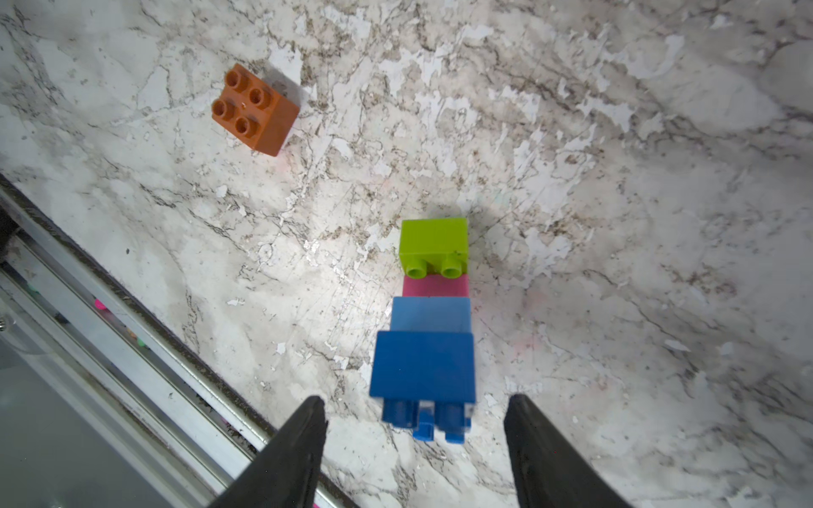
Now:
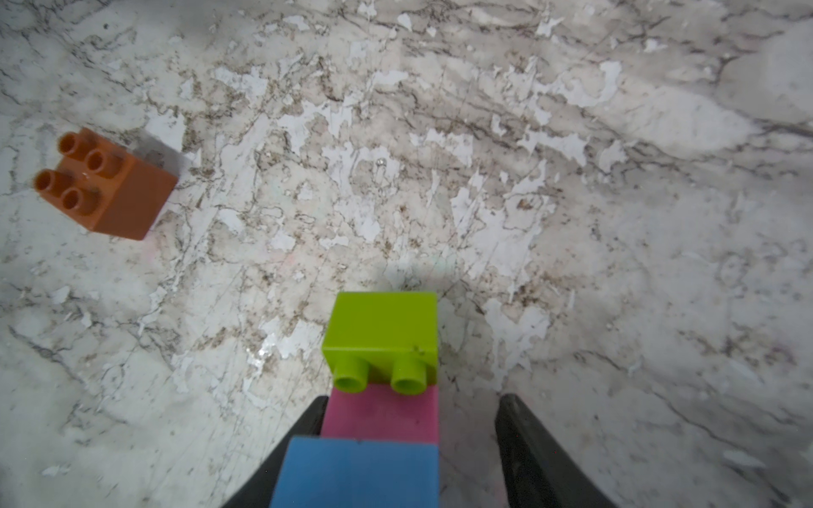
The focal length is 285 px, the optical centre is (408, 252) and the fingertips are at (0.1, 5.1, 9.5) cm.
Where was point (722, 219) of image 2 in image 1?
[722, 188]
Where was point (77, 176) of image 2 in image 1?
[237, 105]
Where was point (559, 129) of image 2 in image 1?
[614, 98]
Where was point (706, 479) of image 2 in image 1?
[648, 353]
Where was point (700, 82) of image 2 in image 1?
[749, 64]
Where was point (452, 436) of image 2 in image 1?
[491, 311]
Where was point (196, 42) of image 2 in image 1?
out of view
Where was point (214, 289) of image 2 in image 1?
[332, 199]
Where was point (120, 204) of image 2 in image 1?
[269, 130]
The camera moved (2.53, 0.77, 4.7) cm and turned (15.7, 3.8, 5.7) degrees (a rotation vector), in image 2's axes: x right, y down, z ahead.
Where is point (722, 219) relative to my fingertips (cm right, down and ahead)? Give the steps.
In image 1: (722, 188)
Lens distortion: small
Corrected for the turn = (722, 188) rotated by (-15.7, -3.8, -5.7) degrees = (670, 242)
Parallax in x = 670 - 722 = -52 px
Pixels from centre = 670 - 408 = 262 px
Depth = (focal length * move right - pixels from centre * move ahead) / parallax = (285 * 2.53 - 262 * 4.7) / (-52) = (721.05 - 1231.4) / (-52) = -510.35 / (-52) = 9.8 cm
Right of the camera = (x - centre x) * depth / focal length = (722 - 408) * 9.8 / 285 = 10.8 cm
Down from the camera = (y - centre y) * depth / focal length = (219 - 252) * 9.8 / 285 = -1.1 cm
Offset = (right, down, depth) - fingertips = (10.8, -1.1, 9.8) - (0.1, 5.1, 9.5) = (10.7, -6.2, 0.3) cm
Between the fingers? no
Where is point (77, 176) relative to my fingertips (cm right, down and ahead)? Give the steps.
In image 1: (237, 105)
Lens distortion: small
Corrected for the turn = (237, 105) rotated by (-15.7, -3.8, -5.7) degrees = (217, 207)
Parallax in x = 217 - 77 = 140 px
Pixels from centre = 217 - 408 = -191 px
Depth = (focal length * move right - pixels from centre * move ahead) / parallax = (285 * 2.53 - (-191) * 4.7) / 140 = (721.05 - (-897.7)) / 140 = 1618.75 / 140 = 11.6 cm
Right of the camera ~ -13.5 cm
Down from the camera ~ -2.9 cm
Offset = (right, down, depth) - fingertips = (-13.5, -2.9, 11.6) - (0.1, 5.1, 9.5) = (-13.6, -8.0, 2.1) cm
Between the fingers? no
